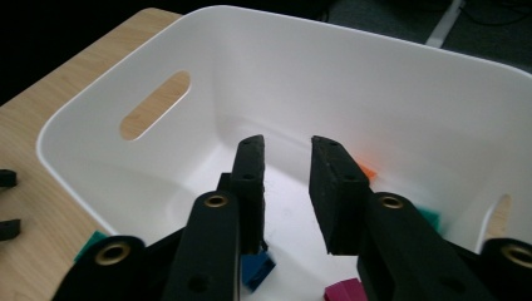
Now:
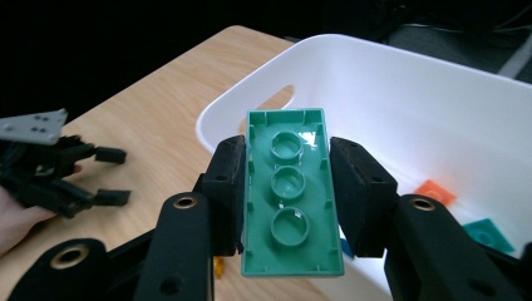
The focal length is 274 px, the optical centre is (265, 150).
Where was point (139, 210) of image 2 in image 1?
[35, 239]
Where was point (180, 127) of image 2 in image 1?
hidden
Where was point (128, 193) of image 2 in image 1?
[18, 222]
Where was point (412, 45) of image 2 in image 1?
[351, 15]
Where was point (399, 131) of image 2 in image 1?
[311, 109]
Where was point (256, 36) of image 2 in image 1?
[171, 18]
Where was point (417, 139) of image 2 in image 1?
[330, 117]
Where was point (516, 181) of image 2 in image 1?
[425, 151]
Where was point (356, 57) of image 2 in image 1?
[249, 30]
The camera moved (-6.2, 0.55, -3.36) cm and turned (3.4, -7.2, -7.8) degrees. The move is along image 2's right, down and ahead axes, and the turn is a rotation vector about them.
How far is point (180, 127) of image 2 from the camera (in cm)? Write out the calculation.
In image 1: hidden, so can't triangulate
Depth by eye ~ 44.9 cm
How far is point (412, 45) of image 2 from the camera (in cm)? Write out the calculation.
In image 1: (351, 15)
Lens distortion: small
Corrected for the turn = (351, 15) rotated by (-3.4, 7.2, 7.8) degrees = (405, 44)
Shift in x = 405 - 412 = -7 px, too small to triangulate
Depth by eye ~ 158.4 cm
